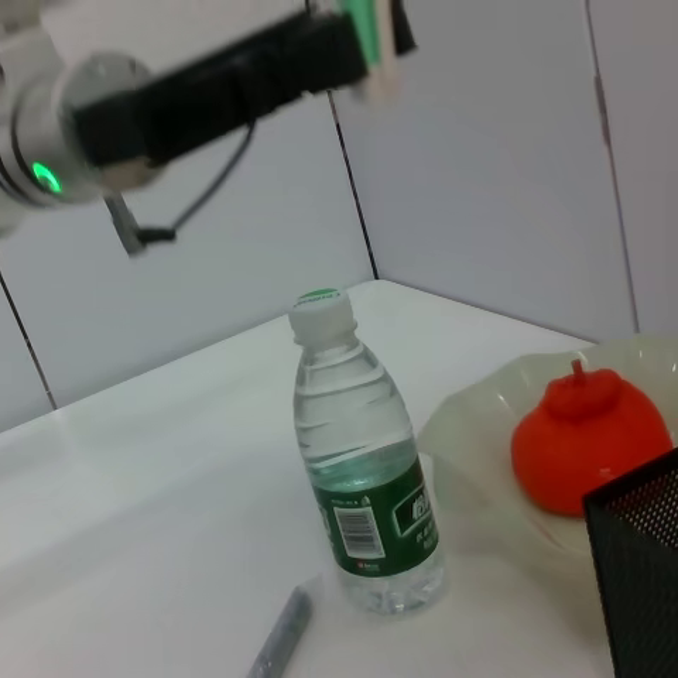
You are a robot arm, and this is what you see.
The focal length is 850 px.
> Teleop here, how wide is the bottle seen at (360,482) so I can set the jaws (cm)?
5.8 cm.
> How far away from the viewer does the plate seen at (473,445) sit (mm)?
534 mm.
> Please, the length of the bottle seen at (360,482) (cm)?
17.9 cm.
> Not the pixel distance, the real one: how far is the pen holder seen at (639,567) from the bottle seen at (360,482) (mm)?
149 mm.
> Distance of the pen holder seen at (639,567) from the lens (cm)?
31.2 cm.
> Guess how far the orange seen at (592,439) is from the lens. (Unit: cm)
48.1 cm.
